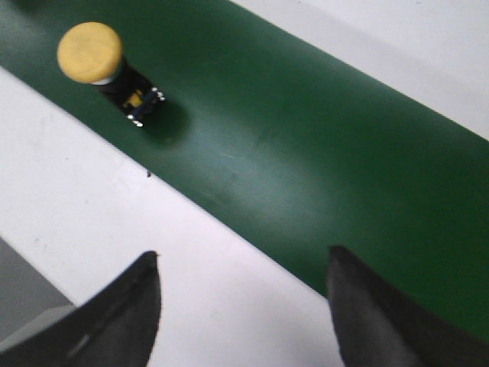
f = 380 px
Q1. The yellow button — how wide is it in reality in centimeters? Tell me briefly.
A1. Around 3.5 cm, I'd say.

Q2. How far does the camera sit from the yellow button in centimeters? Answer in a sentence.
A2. The yellow button sits about 21.1 cm away.

